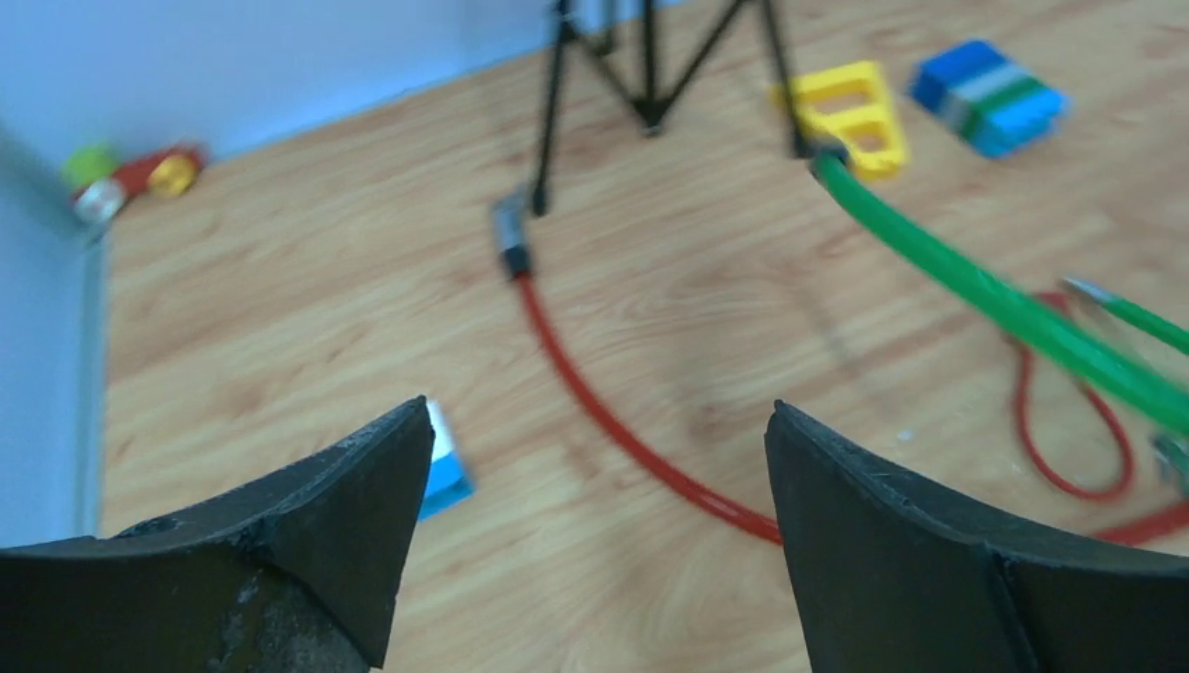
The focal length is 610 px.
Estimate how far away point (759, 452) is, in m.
0.39
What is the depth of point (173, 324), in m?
0.49
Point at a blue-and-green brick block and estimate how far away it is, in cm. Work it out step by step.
Location: (989, 98)
Edge pixels: (928, 60), (1040, 136)
Size in the image = √((1040 − 928)² + (136 − 60)²) = 135 px
True size ≈ 10.9 cm
Distance from the camera = focal length × true size / size in the image = 610 × 10.9 / 135 = 49.3 cm
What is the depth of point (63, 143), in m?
0.54
